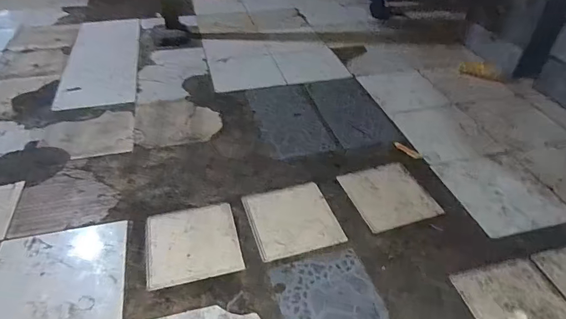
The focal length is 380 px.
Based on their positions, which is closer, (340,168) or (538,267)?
(538,267)

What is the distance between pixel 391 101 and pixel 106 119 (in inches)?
58.38

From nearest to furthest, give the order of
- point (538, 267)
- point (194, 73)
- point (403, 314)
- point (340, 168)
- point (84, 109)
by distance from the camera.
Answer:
point (403, 314) → point (538, 267) → point (340, 168) → point (84, 109) → point (194, 73)

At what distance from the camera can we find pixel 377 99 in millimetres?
2067

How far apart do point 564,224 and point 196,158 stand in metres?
1.43

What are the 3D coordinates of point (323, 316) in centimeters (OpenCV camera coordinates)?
(11.8, 45.3, 110.3)

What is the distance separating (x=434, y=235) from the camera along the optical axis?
4.384ft

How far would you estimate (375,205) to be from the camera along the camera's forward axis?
1460 mm

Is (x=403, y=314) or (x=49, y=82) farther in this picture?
(x=49, y=82)

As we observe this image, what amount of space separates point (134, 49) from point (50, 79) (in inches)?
22.71

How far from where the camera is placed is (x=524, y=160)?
5.628ft

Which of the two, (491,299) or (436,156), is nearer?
(491,299)

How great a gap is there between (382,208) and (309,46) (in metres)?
1.53

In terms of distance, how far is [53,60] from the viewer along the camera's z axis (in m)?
2.45

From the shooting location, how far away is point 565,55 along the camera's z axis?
2.02 metres

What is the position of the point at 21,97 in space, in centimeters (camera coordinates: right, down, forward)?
(-138.4, -32.7, 201.8)

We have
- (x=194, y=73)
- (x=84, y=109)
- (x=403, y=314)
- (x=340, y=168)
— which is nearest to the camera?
(x=403, y=314)

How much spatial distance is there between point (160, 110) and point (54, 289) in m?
1.01

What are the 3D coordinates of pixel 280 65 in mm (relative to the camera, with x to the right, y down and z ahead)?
(-16, -585, 2372)

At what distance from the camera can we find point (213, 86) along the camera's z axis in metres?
2.12

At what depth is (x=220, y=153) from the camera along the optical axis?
1686 millimetres

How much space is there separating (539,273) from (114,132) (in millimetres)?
1809

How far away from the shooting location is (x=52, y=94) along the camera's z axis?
6.635ft
